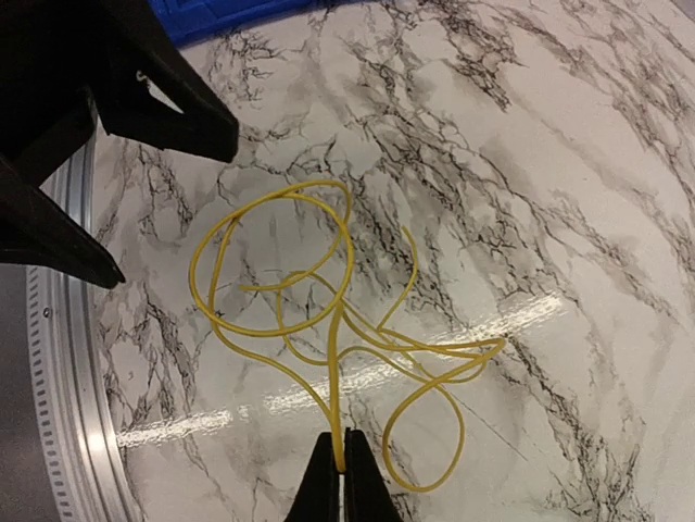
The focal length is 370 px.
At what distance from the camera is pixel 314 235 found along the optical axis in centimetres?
25.6

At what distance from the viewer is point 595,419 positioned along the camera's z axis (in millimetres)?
179

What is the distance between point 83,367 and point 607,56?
1.812 feet

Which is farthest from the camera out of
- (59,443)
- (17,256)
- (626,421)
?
(59,443)

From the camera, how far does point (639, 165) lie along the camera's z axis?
213 millimetres

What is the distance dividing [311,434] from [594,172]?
26.4 cm

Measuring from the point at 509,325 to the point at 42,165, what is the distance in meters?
0.251

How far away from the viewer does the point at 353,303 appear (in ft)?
0.774

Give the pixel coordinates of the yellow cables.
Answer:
(333,393)

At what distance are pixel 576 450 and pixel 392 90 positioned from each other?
11.37 inches

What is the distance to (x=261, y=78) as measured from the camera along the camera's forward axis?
31.4cm

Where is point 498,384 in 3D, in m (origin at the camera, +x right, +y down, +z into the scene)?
(0.096, 0.075, 0.201)

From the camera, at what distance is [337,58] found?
301 millimetres

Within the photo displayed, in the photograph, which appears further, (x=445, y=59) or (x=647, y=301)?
(x=445, y=59)

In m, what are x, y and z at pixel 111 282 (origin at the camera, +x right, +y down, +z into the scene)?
(-0.055, 0.006, 0.079)

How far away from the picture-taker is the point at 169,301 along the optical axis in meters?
0.268

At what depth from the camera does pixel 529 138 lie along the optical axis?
240 mm

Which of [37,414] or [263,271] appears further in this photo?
[37,414]
